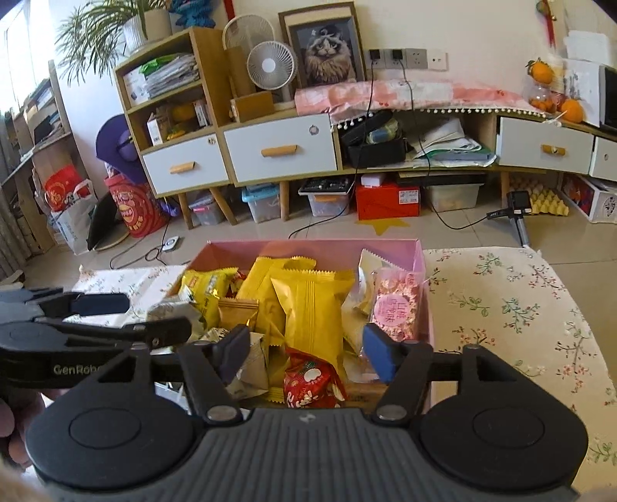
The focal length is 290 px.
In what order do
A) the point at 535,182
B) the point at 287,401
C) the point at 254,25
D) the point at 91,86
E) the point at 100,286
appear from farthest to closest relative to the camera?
the point at 91,86 → the point at 535,182 → the point at 254,25 → the point at 100,286 → the point at 287,401

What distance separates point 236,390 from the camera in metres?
0.18

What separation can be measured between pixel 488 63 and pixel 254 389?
4.273 ft

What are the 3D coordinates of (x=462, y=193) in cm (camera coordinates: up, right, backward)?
(25.3, 56.9, -91.6)

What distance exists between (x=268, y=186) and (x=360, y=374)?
0.97 meters

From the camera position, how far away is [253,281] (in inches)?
10.68

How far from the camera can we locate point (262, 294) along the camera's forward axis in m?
0.25

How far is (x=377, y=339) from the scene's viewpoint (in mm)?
103

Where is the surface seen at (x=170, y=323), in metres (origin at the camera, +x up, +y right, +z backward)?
(-0.037, -0.084, -0.161)

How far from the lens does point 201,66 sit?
73.6 cm

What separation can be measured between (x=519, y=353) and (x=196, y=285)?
313mm

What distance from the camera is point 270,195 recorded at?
106.2 centimetres

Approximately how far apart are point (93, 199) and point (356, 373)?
5.618 feet

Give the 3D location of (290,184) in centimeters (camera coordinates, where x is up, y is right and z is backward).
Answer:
(29.7, -6.1, -106.4)

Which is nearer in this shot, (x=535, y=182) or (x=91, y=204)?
(x=535, y=182)

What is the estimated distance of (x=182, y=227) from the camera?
1236mm

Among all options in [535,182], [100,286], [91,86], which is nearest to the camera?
[100,286]

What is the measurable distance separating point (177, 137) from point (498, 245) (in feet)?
3.95

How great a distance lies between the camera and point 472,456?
1.49 inches

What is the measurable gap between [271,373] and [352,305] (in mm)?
89

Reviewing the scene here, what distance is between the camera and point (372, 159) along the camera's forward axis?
0.87 m

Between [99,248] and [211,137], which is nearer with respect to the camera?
[211,137]
